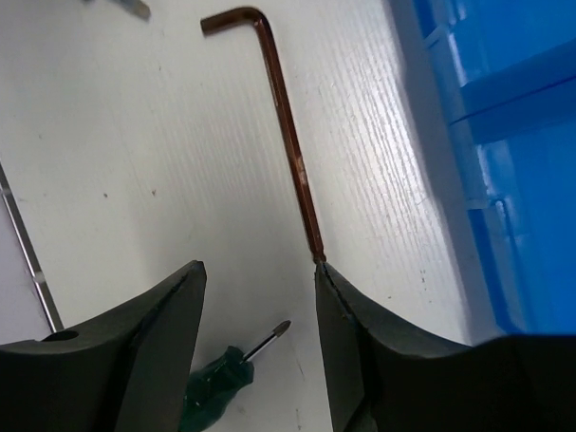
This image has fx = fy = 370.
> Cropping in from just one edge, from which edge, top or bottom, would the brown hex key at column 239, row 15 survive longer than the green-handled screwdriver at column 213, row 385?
bottom
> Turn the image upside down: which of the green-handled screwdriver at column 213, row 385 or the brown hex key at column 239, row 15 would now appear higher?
the green-handled screwdriver
